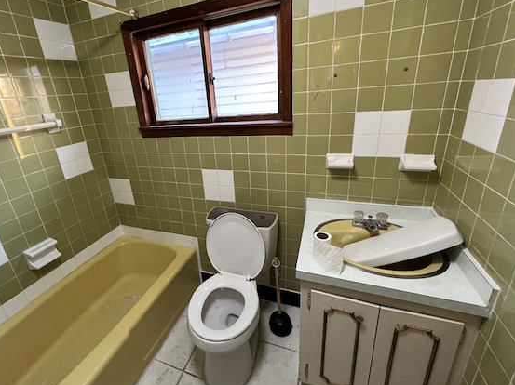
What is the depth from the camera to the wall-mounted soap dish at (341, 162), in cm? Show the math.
Edges: (325, 161), (354, 161)
Actual size parallel to the image plane ≈ 15.2 cm
Size in pixels = 354 − 325 = 29 px
Focal length ≈ 240 px
Distance = focal length × actual size ÷ size in pixels = 240 × 15.2 ÷ 29 = 125.8 cm
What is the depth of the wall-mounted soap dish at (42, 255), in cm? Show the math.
Edges: (25, 260), (57, 243)
Actual size parallel to the image plane ≈ 23.4 cm
Size in pixels = √((57 − 25)² + (260 − 243)²) = 36 px
Distance = focal length × actual size ÷ size in pixels = 240 × 23.4 ÷ 36 = 156.0 cm
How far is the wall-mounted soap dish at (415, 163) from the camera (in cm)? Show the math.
Edges: (398, 164), (436, 165)
Actual size parallel to the image plane ≈ 18.7 cm
Size in pixels = √((436 − 398)² + (165 − 164)²) = 38 px
Distance = focal length × actual size ÷ size in pixels = 240 × 18.7 ÷ 38 = 118.1 cm
